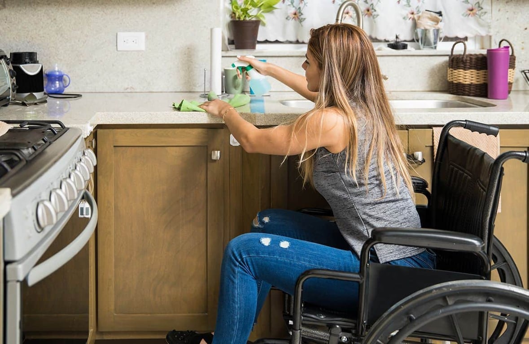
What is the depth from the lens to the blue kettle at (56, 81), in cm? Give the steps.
Opposite edges: (56, 64), (56, 94)
True size across the view ~ 12.1 cm
Size in pixels = 94 - 64 = 30 px
Focal length ~ 650 px
Depth = focal length * true size / size in pixels = 650 * 12.1 / 30 = 262.2 cm
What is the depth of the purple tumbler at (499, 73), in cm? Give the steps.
Opposite edges: (498, 47), (498, 100)
True size across the view ~ 19.9 cm
Size in pixels = 100 - 47 = 53 px
Depth = focal length * true size / size in pixels = 650 * 19.9 / 53 = 244.1 cm
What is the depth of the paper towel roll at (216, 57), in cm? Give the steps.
Opposite edges: (216, 27), (215, 94)
True size across the view ~ 26.5 cm
Size in pixels = sqrt((216 - 215)**2 + (94 - 27)**2) = 67 px
Depth = focal length * true size / size in pixels = 650 * 26.5 / 67 = 257.1 cm
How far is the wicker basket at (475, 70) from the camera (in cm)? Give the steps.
Opposite edges: (447, 68), (515, 67)
True size across the view ~ 27.3 cm
Size in pixels = sqrt((515 - 447)**2 + (68 - 67)**2) = 68 px
Depth = focal length * true size / size in pixels = 650 * 27.3 / 68 = 261.0 cm
